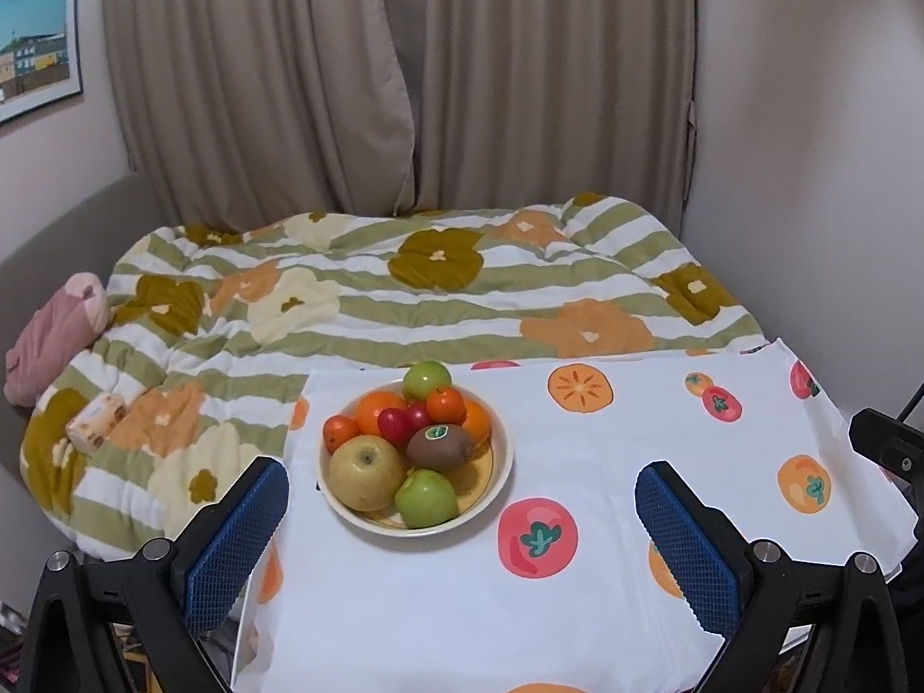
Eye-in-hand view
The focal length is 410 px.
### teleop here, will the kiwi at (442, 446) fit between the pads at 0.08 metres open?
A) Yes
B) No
A

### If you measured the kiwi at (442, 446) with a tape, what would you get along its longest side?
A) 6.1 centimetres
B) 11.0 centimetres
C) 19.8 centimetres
A

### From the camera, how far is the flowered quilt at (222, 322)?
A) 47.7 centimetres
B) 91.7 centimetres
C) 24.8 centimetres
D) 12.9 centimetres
B

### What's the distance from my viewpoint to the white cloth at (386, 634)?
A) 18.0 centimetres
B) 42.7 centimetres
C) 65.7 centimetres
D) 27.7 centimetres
D

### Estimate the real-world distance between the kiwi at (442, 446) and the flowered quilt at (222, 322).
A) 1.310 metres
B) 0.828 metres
B

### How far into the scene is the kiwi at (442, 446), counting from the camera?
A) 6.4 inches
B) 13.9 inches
B

